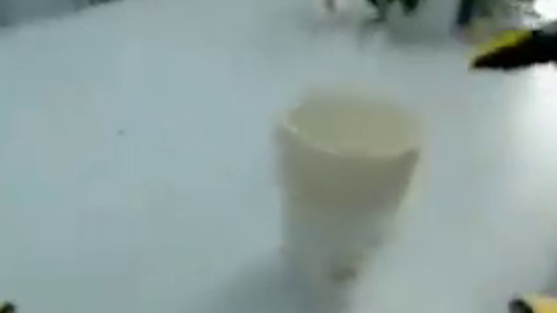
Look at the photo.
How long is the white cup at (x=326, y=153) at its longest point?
106 mm.
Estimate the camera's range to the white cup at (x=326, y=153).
188 mm.
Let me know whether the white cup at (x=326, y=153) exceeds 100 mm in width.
No.
